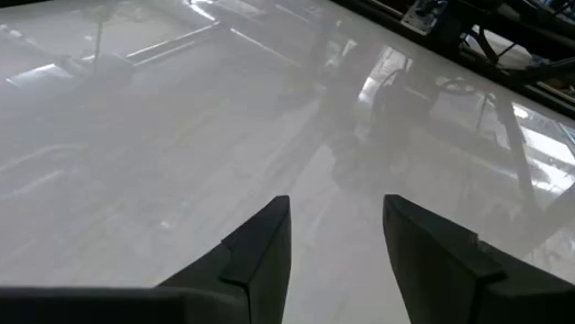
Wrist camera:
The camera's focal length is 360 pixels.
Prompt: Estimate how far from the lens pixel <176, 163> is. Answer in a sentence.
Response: Pixel <176, 163> is at a depth of 0.230 metres.

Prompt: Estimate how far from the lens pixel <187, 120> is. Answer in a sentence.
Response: Pixel <187, 120> is at a depth of 0.266 metres.

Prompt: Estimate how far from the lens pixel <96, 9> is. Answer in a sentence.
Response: Pixel <96, 9> is at a depth of 0.344 metres.

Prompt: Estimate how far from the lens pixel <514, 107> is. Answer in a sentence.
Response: Pixel <514, 107> is at a depth of 0.543 metres.

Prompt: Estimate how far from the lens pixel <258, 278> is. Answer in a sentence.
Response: Pixel <258, 278> is at a depth of 0.065 metres.

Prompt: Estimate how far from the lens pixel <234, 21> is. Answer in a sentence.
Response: Pixel <234, 21> is at a depth of 0.430 metres.

